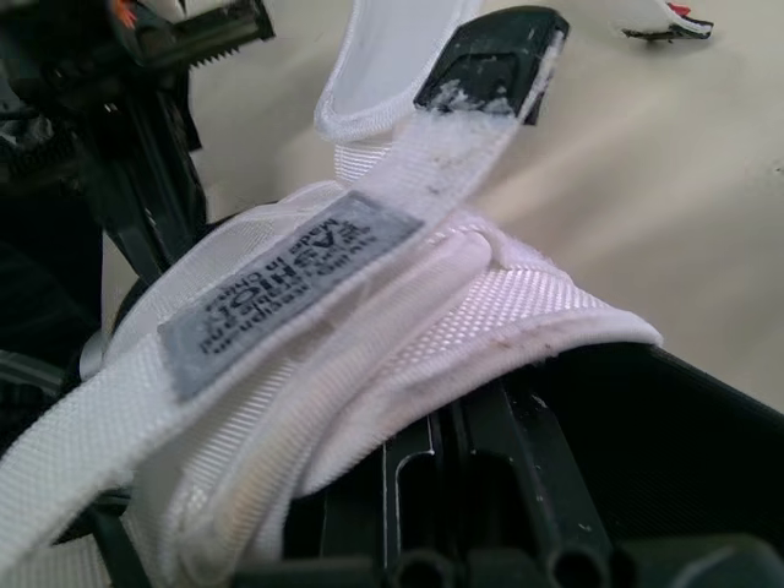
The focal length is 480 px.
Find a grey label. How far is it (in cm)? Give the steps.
Location: (208, 336)
Edges: (170, 366), (384, 207)
Apparent size = √((384 − 170)² + (366 − 207)²) = 267 px
True size ≈ 3.6 cm
Distance from the camera = focal length × true size / apparent size = 480 × 3.6 / 267 = 6.5 cm
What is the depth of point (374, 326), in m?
0.061
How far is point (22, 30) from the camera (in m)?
0.135
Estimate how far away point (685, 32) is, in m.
0.173
